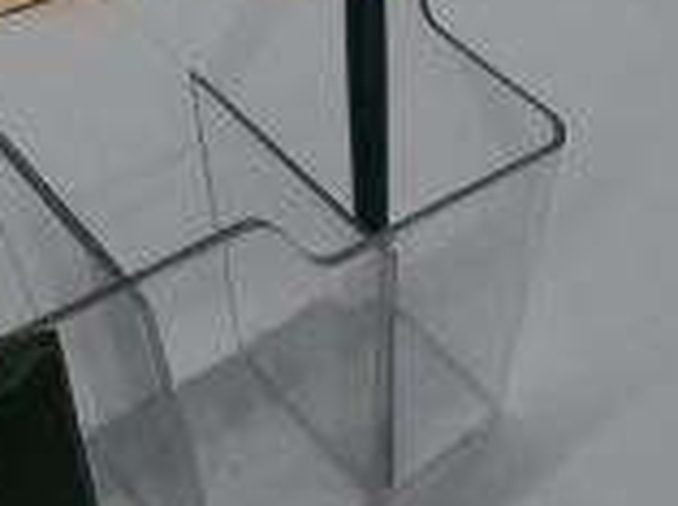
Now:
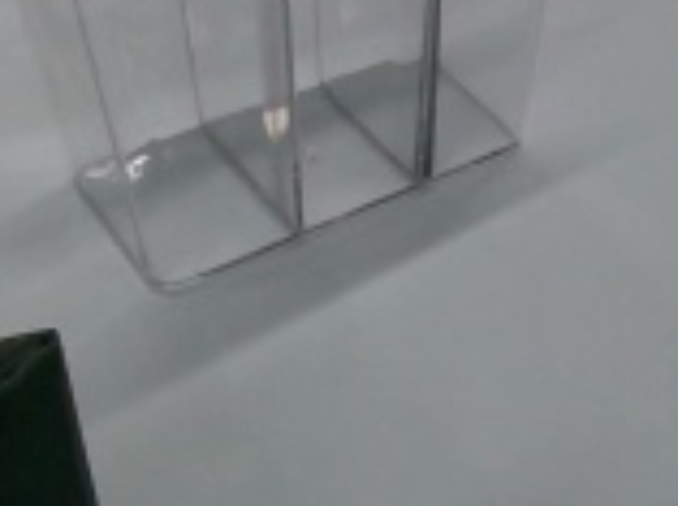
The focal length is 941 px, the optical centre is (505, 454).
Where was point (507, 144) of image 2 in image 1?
[486, 417]
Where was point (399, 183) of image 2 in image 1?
[352, 499]
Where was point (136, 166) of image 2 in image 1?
out of view
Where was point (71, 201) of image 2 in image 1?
out of view
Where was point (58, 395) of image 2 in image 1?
on the gripper
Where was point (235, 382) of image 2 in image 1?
out of view
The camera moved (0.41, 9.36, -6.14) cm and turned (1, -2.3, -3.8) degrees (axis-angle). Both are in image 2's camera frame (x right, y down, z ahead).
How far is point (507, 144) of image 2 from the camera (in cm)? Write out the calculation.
Same point in image 1: (486, 417)
Lens distortion: small
Without the rotation = (486, 417) rotated by (-1, 2.3, 3.8) degrees = (526, 434)
Shift in y = 434 - 144 = 290 px
Pixels from centre = 434 - 454 = -20 px
Depth = (focal length · move down - pixels from centre · move ahead) / shift = (941 · 9.36 - (-20) · (-6.14)) / 290 = (8807.76 - 122.8) / 290 = 8684.96 / 290 = 29.9 cm
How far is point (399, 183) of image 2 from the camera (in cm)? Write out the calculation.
Same point in image 1: (352, 499)
Lens distortion: small
Without the rotation = (352, 499) rotated by (-1, 2.3, 3.8) degrees = (387, 506)
Shift in y = 506 - 183 = 323 px
Pixels from centre = 506 - 454 = 52 px
Depth = (focal length · move down - pixels from centre · move ahead) / shift = (941 · 9.36 - 52 · (-6.14)) / 323 = (8807.76 - (-319.28)) / 323 = 9127.04 / 323 = 28.3 cm
